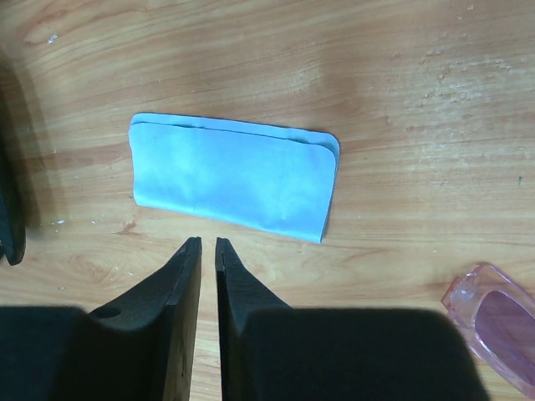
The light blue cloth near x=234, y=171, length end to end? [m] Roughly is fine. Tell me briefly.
My estimate is 0.14 m.

